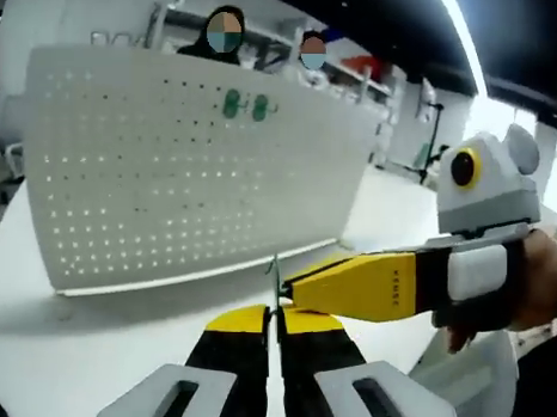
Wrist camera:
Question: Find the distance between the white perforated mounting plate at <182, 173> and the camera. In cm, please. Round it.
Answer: Its depth is about 35 cm.

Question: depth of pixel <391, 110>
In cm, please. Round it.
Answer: 432 cm.

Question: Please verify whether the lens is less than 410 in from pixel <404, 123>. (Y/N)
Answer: Y

